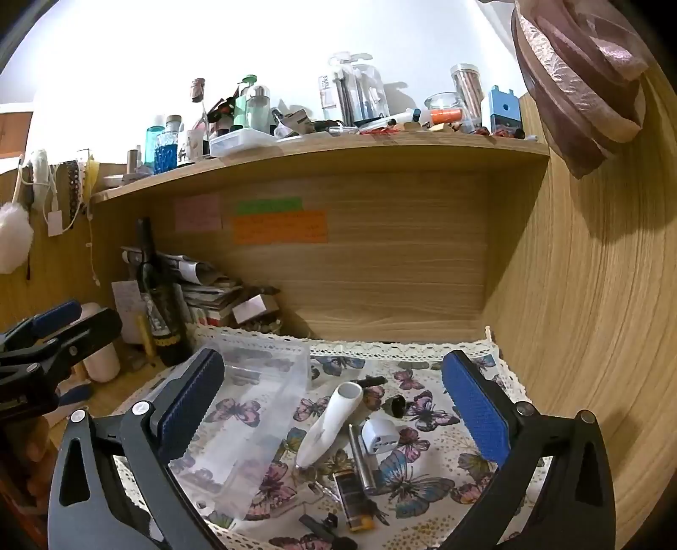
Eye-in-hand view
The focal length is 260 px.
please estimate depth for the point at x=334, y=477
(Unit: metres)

Around 0.218 metres.

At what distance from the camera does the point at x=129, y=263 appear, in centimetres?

The depth is 45.4 centimetres.

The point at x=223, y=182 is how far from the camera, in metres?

The depth is 0.431 metres.

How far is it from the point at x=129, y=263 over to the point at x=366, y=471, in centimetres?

I'd say 59.1 centimetres.

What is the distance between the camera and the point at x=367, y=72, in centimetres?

It's about 36.1 centimetres away.

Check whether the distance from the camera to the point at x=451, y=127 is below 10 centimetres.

No

